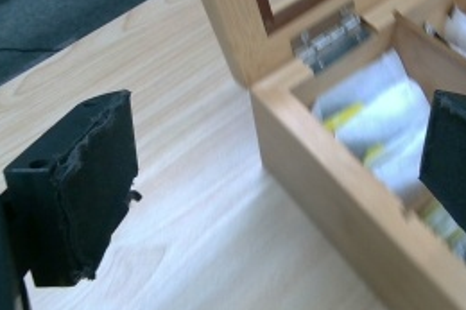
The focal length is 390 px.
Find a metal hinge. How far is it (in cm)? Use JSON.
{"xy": [330, 38], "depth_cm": 18.1}
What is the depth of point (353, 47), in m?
0.180
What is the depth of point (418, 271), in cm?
12.8
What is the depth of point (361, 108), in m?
0.188
